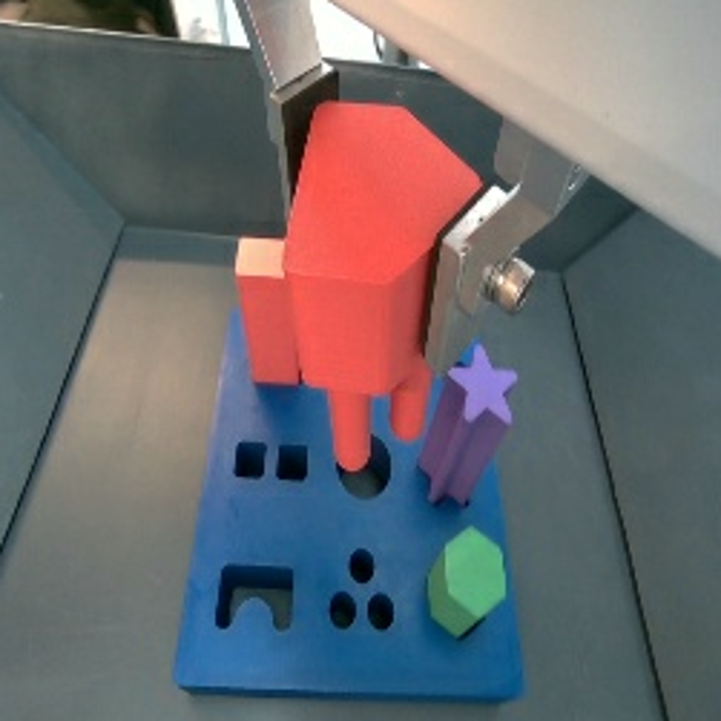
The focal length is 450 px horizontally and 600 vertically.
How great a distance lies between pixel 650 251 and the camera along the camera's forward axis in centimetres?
45.4

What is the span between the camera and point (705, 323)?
39.8 centimetres

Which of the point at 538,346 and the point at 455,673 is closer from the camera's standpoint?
the point at 455,673

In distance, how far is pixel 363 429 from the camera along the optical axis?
171 millimetres

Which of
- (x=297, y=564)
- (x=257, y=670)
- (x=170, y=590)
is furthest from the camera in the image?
(x=170, y=590)

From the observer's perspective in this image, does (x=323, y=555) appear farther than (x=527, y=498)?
No

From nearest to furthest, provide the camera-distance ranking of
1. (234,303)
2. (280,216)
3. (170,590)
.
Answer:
(170,590)
(234,303)
(280,216)

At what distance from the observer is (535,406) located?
0.45 m

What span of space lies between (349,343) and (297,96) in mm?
62

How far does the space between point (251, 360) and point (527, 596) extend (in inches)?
10.58

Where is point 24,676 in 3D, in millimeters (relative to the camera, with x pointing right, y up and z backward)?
(-241, -170, -316)

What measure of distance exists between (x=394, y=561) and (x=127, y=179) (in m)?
0.41

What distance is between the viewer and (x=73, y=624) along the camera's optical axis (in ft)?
1.09

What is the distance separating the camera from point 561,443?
435mm

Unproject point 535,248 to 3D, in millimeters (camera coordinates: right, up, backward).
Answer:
(202, 97, -517)

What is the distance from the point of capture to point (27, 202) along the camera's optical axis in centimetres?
42.8

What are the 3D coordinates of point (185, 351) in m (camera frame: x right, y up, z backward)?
(-0.175, 0.006, -0.444)

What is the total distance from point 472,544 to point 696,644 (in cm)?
20.1

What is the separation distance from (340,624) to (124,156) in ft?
1.35

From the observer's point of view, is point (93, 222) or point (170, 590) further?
point (93, 222)

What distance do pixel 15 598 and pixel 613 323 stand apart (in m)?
0.56

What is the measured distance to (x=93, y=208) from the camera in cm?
48.0

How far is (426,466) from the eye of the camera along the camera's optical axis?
13.74 inches
